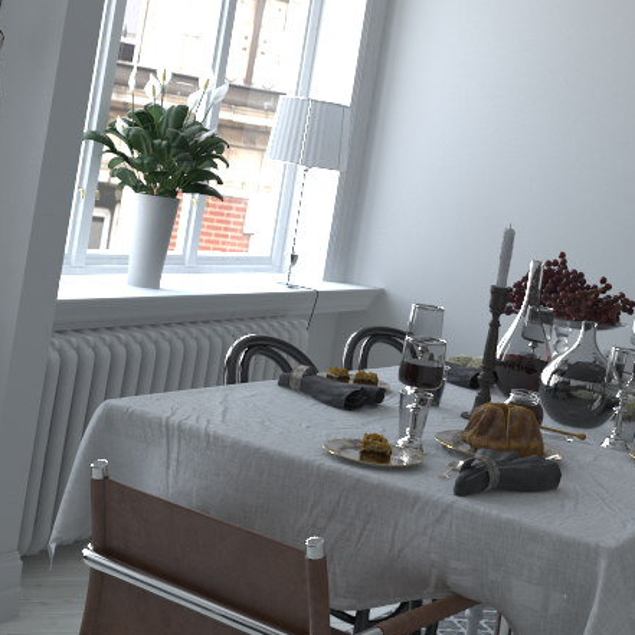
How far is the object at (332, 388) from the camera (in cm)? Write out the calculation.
Opposite edges: (279, 375), (380, 403)
Physical size ~ 22.9 cm
Size in pixels = sqrt((380 - 279)**2 + (403 - 375)**2) = 105 px
Focal length ~ 1280 px
Distance from the camera = focal length * physical size / size in pixels = 1280 * 22.9 / 105 = 279.2 cm
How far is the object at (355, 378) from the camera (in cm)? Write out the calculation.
Opposite edges: (323, 376), (385, 384)
Physical size ~ 14.7 cm
Size in pixels = sqrt((385 - 323)**2 + (384 - 376)**2) = 63 px
Distance from the camera = focal length * physical size / size in pixels = 1280 * 14.7 / 63 = 298.7 cm
